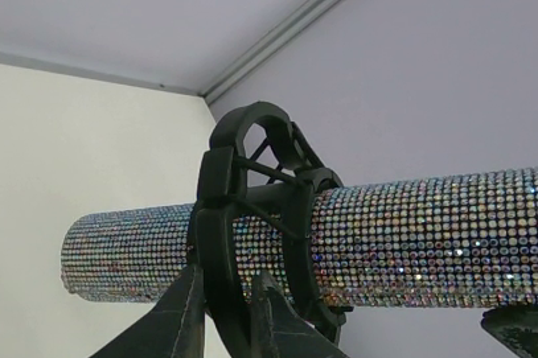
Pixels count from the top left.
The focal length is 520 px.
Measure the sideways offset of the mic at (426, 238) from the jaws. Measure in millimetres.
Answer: Something like 56 mm right.
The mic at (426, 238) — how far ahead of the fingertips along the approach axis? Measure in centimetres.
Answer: 0.8 cm from the fingertips.
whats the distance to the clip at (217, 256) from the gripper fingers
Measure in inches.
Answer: Around 0.3 in to the clip at (217, 256).
